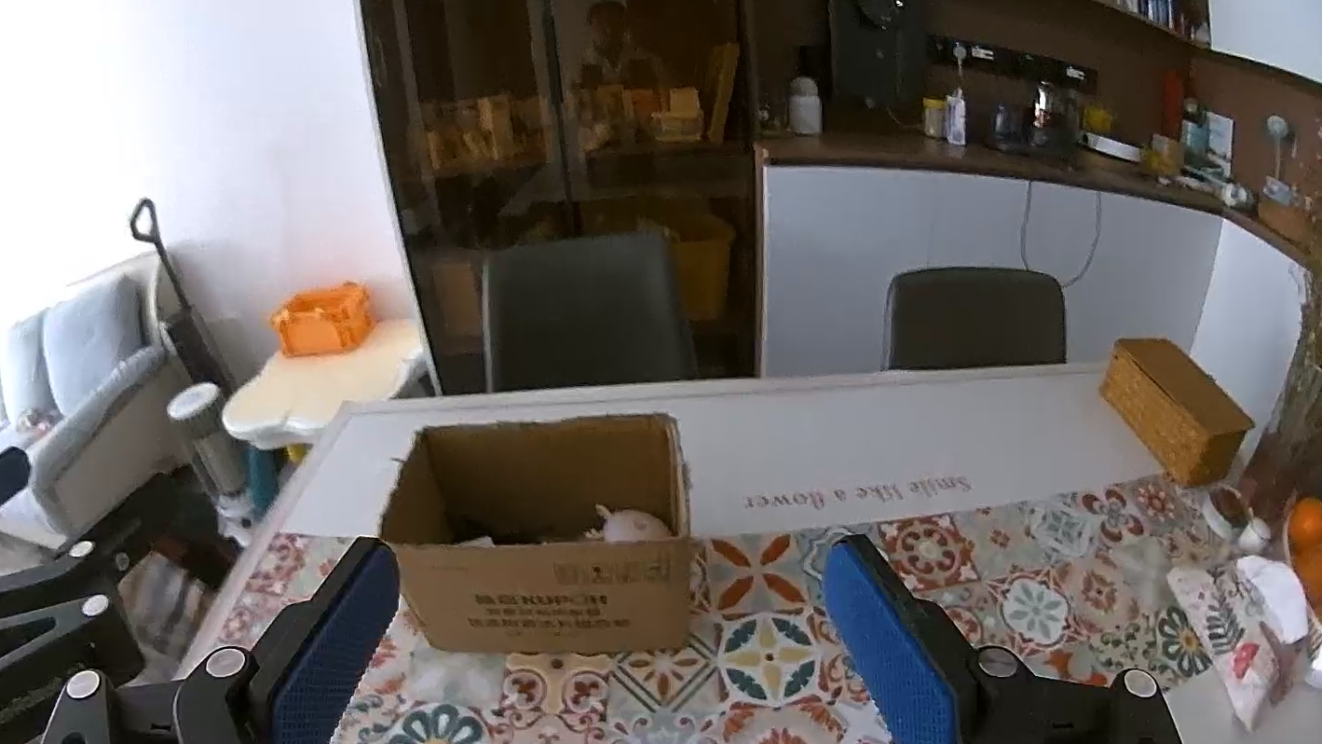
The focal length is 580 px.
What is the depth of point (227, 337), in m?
1.861
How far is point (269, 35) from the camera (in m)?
1.310
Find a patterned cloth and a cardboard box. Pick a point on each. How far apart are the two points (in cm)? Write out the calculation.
Patterned cloth: at (759, 717), depth: about 39.4 cm
Cardboard box: at (526, 486), depth: about 54.5 cm
Offset in the image plane: about 26.1 cm
Depth offset = 54.5 - 39.4 = 15.1 cm
Straight-line distance = sqrt(offset in the image plane^2 + depth offset^2) = sqrt(26.1^2 + 15.1^2) = 30.2 cm
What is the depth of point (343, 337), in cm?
160.0
